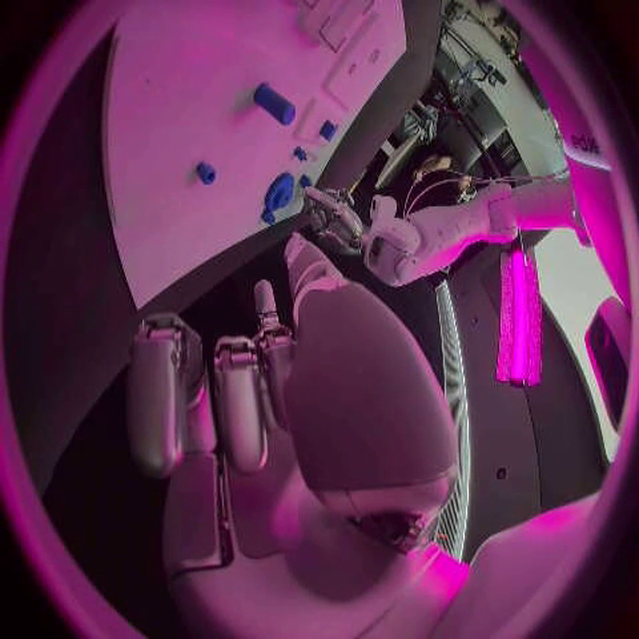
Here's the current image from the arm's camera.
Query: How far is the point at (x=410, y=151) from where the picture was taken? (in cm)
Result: About 117.2 cm
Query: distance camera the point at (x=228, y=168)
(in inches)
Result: About 5.8 in
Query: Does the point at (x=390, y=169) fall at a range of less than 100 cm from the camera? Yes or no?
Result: No
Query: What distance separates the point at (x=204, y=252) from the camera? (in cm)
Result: About 21.7 cm
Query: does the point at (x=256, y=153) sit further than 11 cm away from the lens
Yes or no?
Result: Yes
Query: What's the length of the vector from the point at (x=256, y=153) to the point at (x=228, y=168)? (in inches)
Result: About 1.6 in
